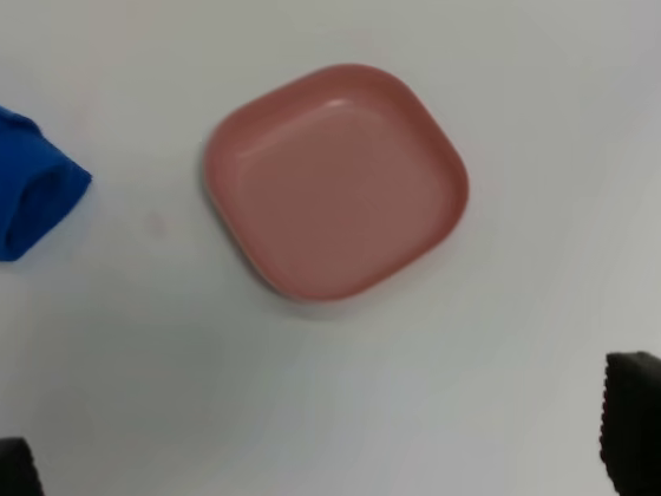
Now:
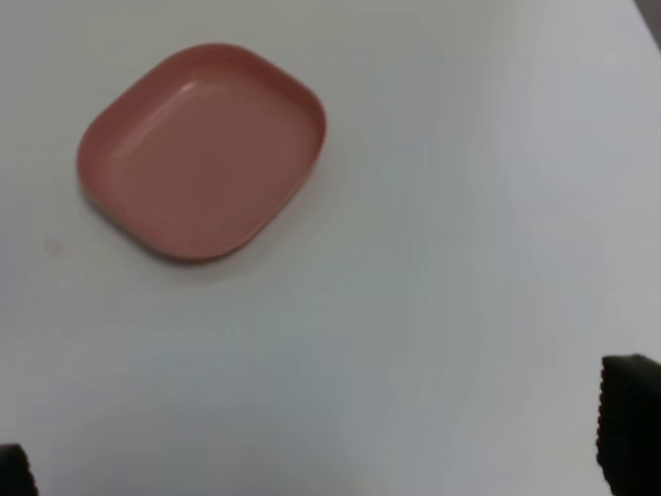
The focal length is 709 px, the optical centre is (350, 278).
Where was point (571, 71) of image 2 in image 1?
out of view
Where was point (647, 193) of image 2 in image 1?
out of view
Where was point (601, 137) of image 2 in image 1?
out of view
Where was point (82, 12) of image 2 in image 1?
out of view
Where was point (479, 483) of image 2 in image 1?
out of view
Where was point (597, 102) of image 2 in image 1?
out of view
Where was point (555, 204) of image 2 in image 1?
out of view
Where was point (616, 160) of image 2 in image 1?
out of view
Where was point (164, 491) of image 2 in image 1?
out of view
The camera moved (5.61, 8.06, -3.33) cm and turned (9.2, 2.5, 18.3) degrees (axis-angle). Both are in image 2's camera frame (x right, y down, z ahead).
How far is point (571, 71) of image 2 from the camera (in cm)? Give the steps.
Match in image 1: out of view, so can't triangulate
Depth by eye: about 46.8 cm
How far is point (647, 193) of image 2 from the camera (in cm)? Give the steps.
Match in image 1: out of view, so can't triangulate
Depth by eye: about 41.1 cm
